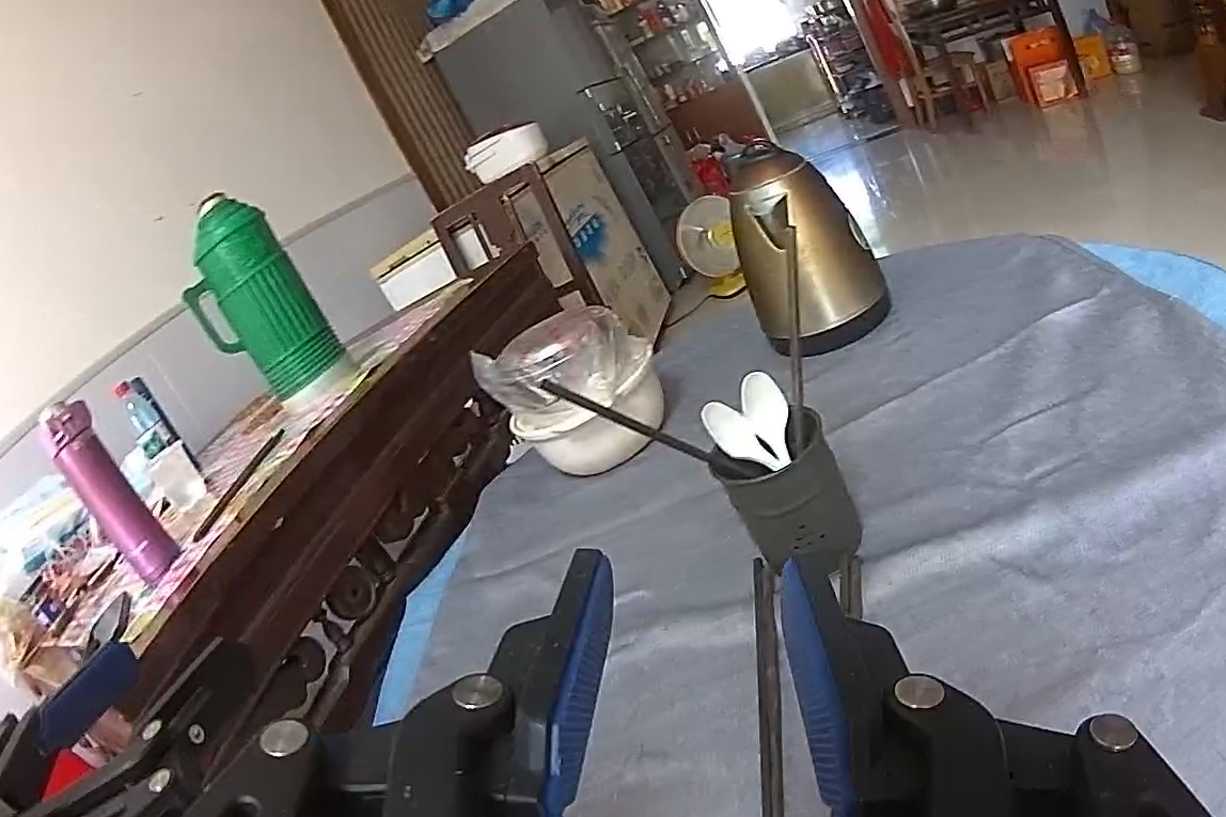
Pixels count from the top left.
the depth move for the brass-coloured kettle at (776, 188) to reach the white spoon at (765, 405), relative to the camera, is closer
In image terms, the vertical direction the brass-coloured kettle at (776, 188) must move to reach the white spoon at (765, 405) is down.
